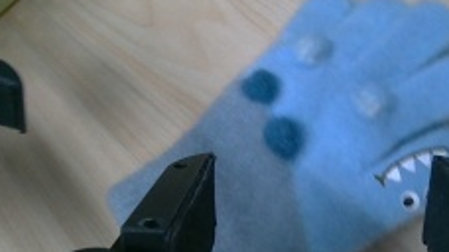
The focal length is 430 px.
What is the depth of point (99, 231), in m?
0.17
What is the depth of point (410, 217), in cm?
13.4
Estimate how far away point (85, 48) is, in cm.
20.9
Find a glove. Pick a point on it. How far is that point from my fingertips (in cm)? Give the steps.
Where the fingertips would meet: at (313, 178), depth ≈ 11.2 cm
Glove: at (335, 133), depth ≈ 14.2 cm
Forward = object depth − fingertip depth = 14.2 − 11.2 = 3.0 cm
Right of the fingertips ≈ 1.0 cm
Down from the fingertips ≈ -1.3 cm
Straight-line distance = √(forward² + right² + down²) = √(3.0² + 1.0² + (-1.3)²) = 3.4 cm
